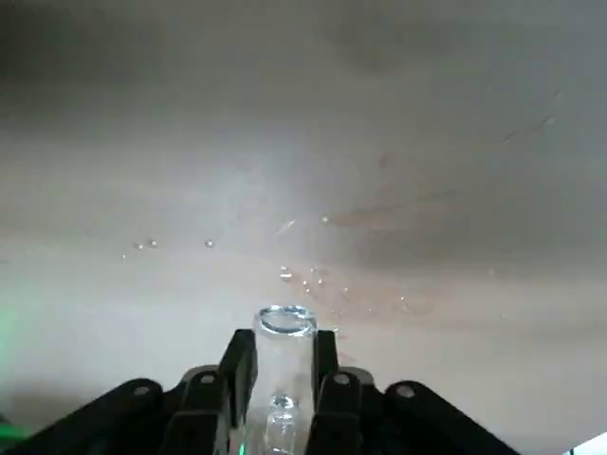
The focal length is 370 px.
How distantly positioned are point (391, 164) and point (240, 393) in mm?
138

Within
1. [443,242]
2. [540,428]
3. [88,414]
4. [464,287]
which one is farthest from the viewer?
[540,428]

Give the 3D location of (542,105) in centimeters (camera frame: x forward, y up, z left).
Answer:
(17.0, 6.0, -11.1)

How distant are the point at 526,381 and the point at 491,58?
0.33 m

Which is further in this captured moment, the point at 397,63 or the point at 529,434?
the point at 529,434

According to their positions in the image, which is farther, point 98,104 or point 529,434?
point 529,434

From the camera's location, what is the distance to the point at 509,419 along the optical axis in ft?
1.41

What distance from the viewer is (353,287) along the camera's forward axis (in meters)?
0.28

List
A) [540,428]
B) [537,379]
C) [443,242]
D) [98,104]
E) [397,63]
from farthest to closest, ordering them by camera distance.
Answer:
1. [540,428]
2. [537,379]
3. [443,242]
4. [98,104]
5. [397,63]

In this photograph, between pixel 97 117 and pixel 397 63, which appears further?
pixel 97 117

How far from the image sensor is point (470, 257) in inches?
9.65

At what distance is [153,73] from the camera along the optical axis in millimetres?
176

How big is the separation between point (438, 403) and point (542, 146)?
151 millimetres

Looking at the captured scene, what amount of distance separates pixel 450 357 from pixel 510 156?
0.716 ft

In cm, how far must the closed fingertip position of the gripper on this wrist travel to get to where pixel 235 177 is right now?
10.7

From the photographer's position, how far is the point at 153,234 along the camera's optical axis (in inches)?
10.12

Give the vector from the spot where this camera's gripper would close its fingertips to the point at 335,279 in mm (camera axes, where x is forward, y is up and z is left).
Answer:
(118, 16, -31)

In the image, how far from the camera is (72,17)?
162 millimetres

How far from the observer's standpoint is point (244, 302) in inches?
12.07

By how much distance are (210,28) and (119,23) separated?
41 millimetres

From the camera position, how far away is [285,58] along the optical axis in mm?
166

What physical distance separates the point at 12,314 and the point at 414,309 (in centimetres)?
37.8

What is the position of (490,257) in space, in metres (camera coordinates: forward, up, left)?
(0.244, -0.016, -0.123)

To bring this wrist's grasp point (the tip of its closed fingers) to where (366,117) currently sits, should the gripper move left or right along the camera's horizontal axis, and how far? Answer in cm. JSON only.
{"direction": "right", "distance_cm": 3.9}

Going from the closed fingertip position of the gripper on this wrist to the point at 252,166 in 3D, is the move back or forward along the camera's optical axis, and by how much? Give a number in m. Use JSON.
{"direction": "forward", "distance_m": 0.054}

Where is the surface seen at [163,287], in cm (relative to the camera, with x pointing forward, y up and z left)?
(30.2, -4.5, 11.7)

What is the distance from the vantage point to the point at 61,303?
335 millimetres
